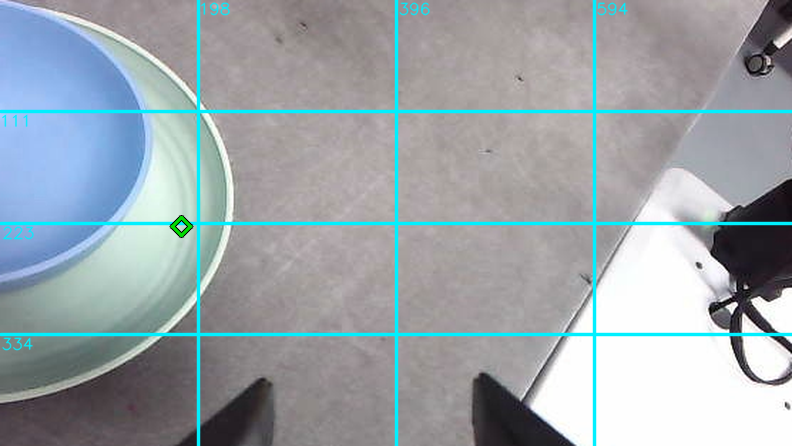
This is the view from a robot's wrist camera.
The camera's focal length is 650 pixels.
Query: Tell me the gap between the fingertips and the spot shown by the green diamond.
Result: 0.204 meters.
